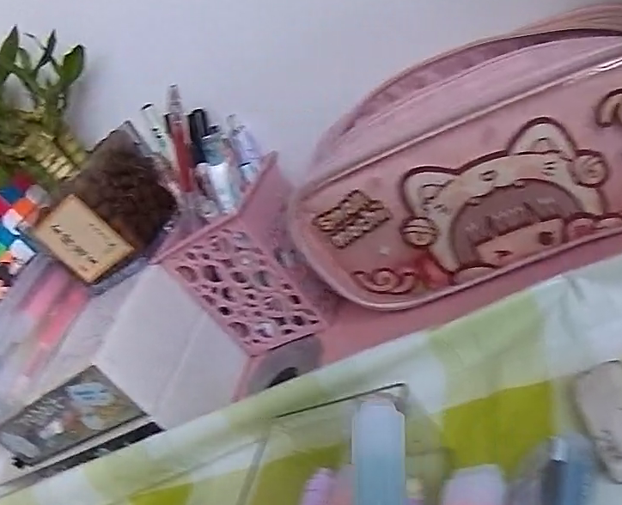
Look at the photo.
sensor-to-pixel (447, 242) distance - 32.1 centimetres
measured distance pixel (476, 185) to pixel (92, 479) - 28.0 centimetres
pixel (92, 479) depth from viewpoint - 36.3 centimetres
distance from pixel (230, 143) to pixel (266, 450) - 19.0 centimetres
